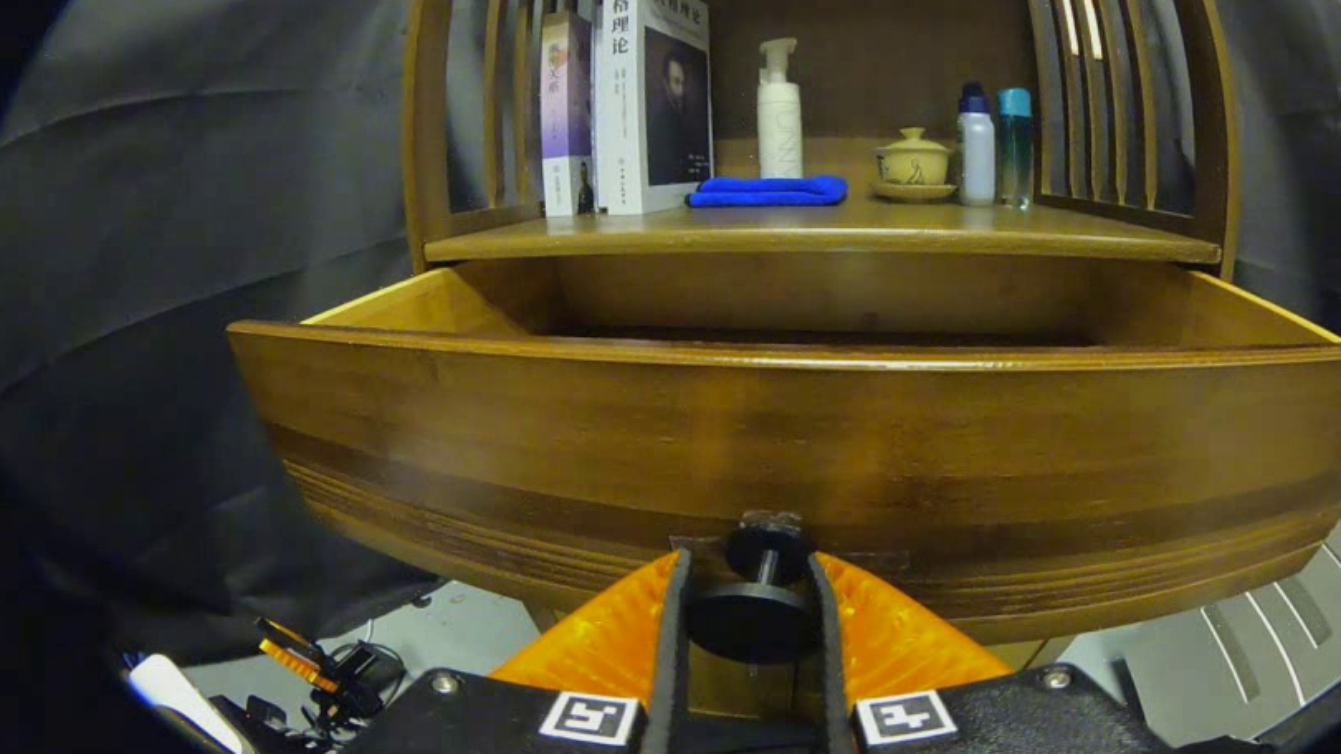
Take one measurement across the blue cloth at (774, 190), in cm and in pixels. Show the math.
Real size ≈ 14.2 cm
Edges: (693, 192), (847, 189)
Size in the image = √((847 - 693)² + (192 - 189)²) = 154 px
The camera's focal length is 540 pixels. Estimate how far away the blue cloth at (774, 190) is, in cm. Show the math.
Depth = focal length × real size / size in the image = 540 × 14.2 / 154 = 49.8 cm
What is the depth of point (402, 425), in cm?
17.2
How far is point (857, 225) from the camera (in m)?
0.296
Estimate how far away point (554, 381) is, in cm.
15.4
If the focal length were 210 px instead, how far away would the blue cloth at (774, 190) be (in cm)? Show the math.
Depth = focal length × real size / size in the image = 210 × 14.2 / 154 = 19.4 cm
